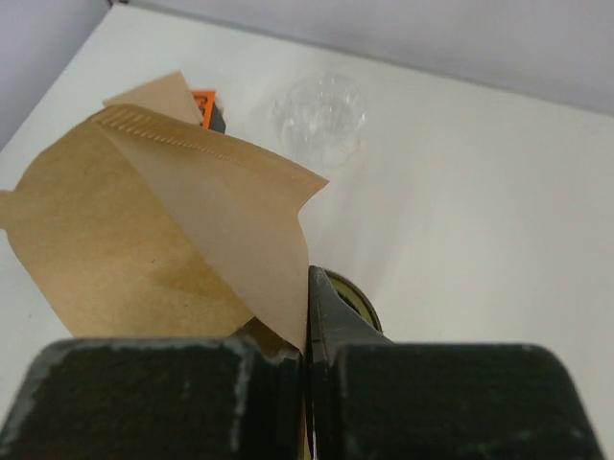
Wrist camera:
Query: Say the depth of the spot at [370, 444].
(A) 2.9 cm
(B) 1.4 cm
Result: (A)
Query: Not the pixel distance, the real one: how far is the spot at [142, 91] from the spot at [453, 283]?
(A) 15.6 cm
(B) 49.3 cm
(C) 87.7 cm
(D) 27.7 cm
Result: (B)
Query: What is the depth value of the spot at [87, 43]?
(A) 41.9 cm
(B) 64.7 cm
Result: (B)
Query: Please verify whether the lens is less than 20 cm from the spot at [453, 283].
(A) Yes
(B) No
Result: (B)
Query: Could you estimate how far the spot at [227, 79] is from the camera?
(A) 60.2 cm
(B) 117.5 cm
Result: (A)
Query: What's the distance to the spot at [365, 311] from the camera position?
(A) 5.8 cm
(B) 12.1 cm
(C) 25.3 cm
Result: (C)
